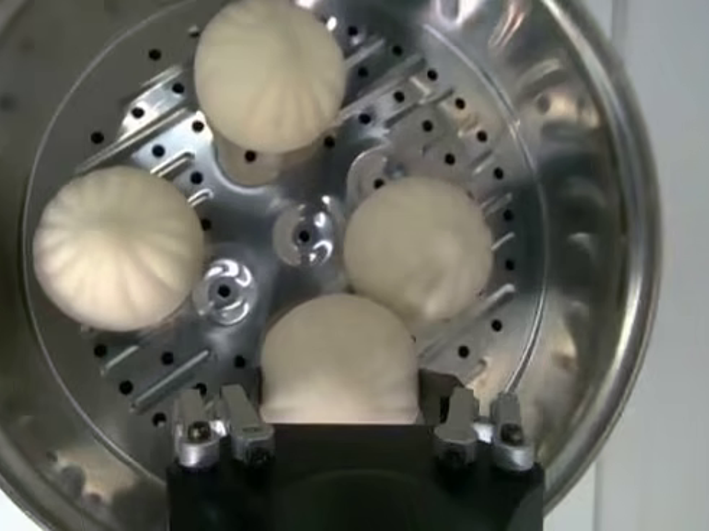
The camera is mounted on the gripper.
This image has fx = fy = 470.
Distance, the spot at x=133, y=35 to the spot at x=234, y=325?
1: 0.164 m 2: 0.290 m
1
Could you estimate how far the spot at x=133, y=35 is from the camera?
1: 0.243 m 2: 0.115 m 3: 0.513 m 4: 1.082 m
1
Give the depth of the spot at x=126, y=114 relative to the camera.
1: 0.466 m 2: 0.897 m 3: 0.242 m
3
0.3 m — is the spot at x=432, y=201 closer than that to the camera?
1: No 2: Yes
2
What is the direct line distance between the spot at x=436, y=253 and the spot at x=227, y=266?
1: 0.214 m 2: 0.831 m 3: 0.421 m 4: 0.108 m
4
